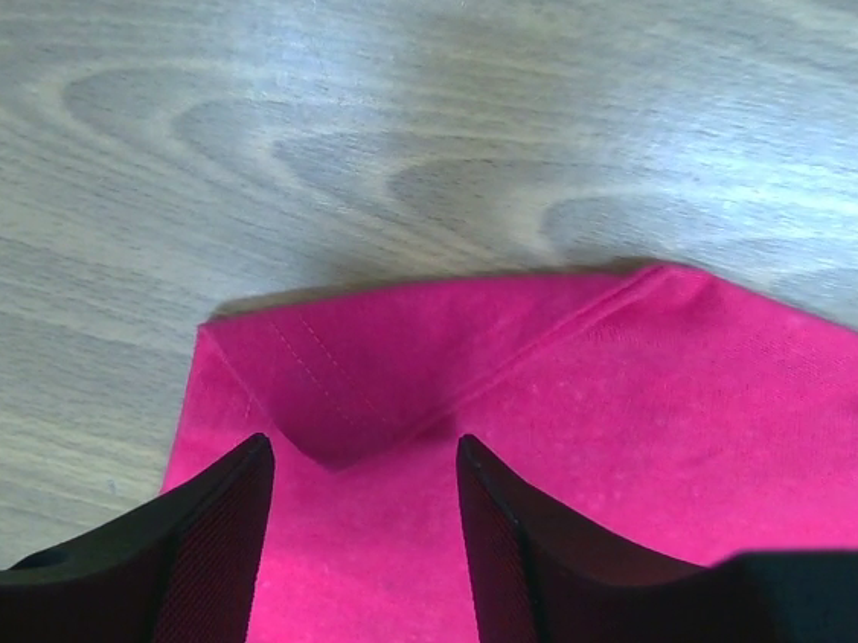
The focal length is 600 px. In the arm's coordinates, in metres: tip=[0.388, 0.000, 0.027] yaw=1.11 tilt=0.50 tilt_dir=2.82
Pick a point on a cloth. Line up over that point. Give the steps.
Cloth: at (681, 407)
Where the gripper would land: (366, 425)
Offset right in the picture ≈ 0.081 m
Offset up in the picture ≈ 0.008 m
Picture right, in the arm's axes = (cos(yaw), sin(yaw)) = (cos(1.11), sin(1.11)) = (0.445, 0.896)
Picture up, in the arm's axes = (-sin(yaw), cos(yaw)) = (-0.896, 0.445)
Move = offset right * picture right + offset up * picture up = 0.081 * (0.445, 0.896) + 0.008 * (-0.896, 0.445) = (0.029, 0.076) m
Target = tip + move = (0.388, 0.000) + (0.029, 0.076) = (0.417, 0.076) m
Length of the move = sqrt(0.029^2 + 0.076^2) = 0.081 m
Already lined up (within 0.02 m)? 0.081 >= 0.02, so no
